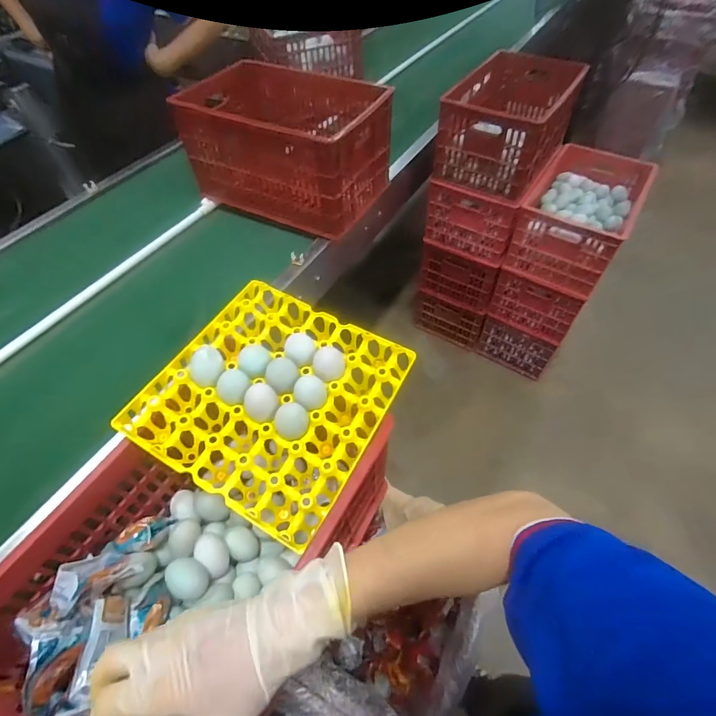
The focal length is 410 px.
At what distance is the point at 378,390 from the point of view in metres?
0.556

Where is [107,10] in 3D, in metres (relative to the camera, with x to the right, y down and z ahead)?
(-0.738, -1.023, 1.197)

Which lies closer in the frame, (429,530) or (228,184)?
(429,530)

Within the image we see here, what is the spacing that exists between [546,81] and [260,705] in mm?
1964

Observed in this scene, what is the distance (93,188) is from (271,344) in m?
1.059

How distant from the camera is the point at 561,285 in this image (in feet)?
4.700

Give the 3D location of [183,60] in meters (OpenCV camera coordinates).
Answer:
(-0.621, -1.059, 1.447)

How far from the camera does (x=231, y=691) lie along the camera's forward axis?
0.261 m

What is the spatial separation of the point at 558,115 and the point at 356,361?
4.408 feet

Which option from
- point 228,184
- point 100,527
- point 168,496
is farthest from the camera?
point 228,184

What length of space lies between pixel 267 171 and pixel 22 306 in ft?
2.495

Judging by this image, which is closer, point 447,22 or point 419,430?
point 419,430

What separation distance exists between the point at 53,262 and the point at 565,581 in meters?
1.435

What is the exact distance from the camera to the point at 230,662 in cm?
26.5

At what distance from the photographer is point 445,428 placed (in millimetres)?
1807

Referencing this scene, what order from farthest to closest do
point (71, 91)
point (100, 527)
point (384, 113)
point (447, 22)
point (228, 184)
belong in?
point (447, 22)
point (71, 91)
point (228, 184)
point (384, 113)
point (100, 527)

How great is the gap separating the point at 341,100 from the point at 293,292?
0.686 meters

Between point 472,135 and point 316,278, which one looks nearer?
point 316,278

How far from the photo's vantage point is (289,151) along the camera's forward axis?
0.928m

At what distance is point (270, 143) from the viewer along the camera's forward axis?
0.948m

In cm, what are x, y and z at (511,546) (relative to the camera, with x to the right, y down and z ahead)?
(11.3, 13.9, 30.0)

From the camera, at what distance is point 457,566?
11.91 inches

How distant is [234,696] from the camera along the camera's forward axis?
0.261m
